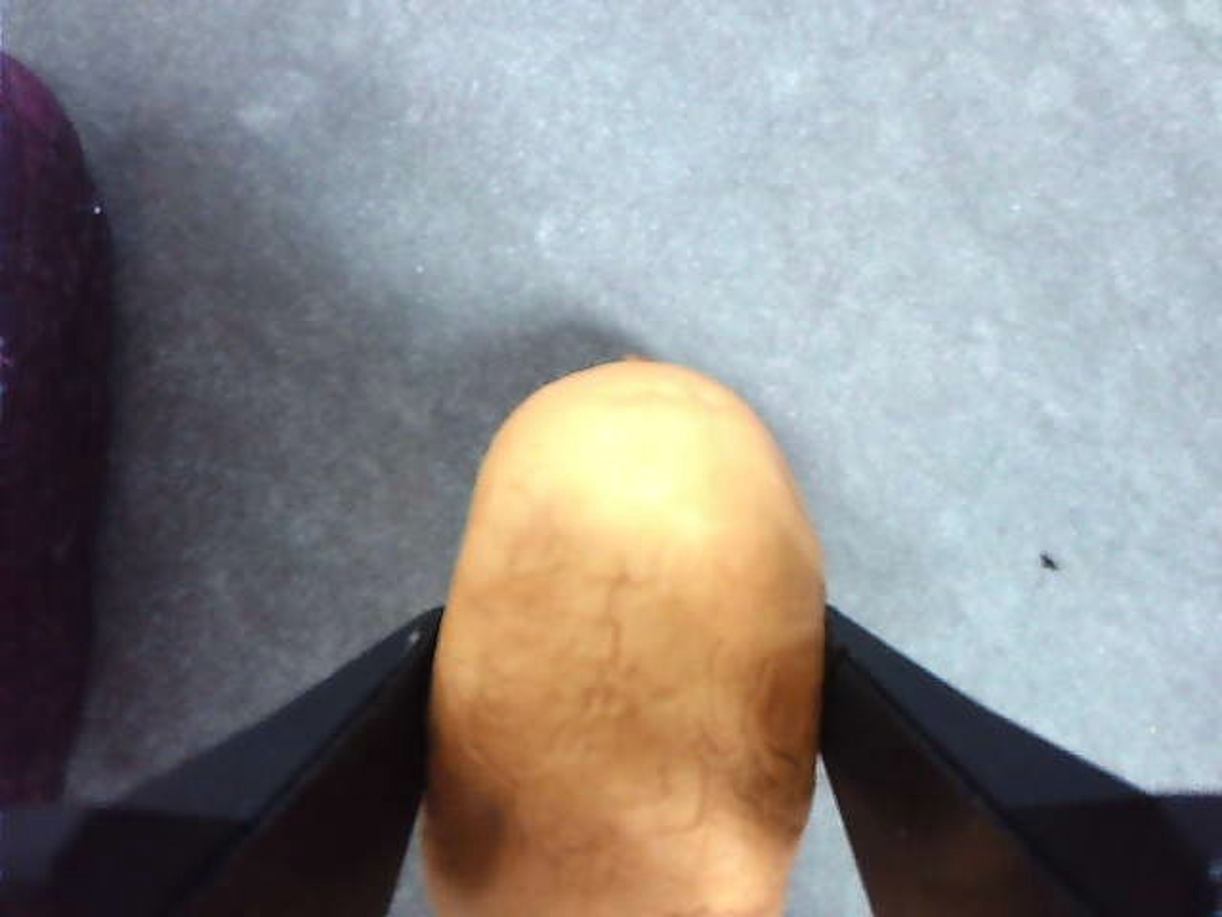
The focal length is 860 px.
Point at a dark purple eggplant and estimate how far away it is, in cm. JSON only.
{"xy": [52, 220], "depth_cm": 14.7}
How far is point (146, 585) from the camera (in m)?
0.16
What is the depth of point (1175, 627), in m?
0.16
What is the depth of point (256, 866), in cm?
8.9
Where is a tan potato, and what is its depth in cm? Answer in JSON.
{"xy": [631, 667], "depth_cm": 10.1}
